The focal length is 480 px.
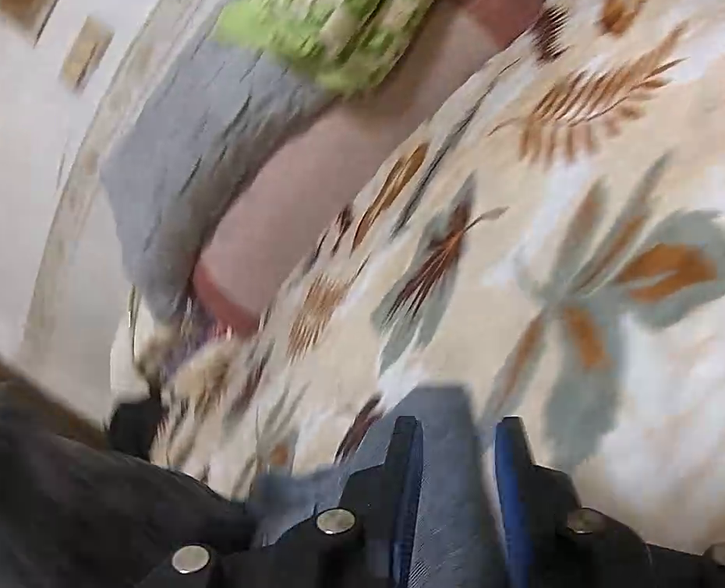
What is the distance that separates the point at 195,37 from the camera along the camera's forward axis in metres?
0.816

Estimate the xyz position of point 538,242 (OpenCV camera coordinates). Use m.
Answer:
(0.102, -0.031, 0.266)

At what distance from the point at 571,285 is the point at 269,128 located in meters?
0.614

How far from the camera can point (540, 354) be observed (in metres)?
0.210

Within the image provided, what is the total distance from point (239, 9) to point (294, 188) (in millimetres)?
329

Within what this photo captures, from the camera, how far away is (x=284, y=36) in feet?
1.909

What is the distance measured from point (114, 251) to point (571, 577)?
1333mm

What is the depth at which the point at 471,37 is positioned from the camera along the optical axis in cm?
60.3

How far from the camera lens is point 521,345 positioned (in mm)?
227

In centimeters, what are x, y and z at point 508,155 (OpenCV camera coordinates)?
(11.6, -11.4, 36.5)

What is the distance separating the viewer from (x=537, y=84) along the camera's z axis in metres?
0.398

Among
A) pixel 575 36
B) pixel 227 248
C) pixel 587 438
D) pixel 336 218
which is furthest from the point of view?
pixel 227 248

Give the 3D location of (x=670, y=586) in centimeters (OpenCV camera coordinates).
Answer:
(4.8, 4.9, 5.5)

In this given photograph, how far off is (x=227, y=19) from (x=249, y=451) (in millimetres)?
685

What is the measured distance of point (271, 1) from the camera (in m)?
0.603

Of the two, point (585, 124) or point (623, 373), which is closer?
point (623, 373)

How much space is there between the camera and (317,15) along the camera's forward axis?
21.08 inches

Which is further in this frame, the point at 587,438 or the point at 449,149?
the point at 449,149

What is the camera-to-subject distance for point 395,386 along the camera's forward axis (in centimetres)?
31.9

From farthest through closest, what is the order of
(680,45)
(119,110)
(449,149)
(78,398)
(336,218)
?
(78,398)
(119,110)
(336,218)
(449,149)
(680,45)

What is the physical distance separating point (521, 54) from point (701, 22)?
0.964 feet

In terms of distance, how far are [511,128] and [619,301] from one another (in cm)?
25.6

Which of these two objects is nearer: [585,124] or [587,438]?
[587,438]
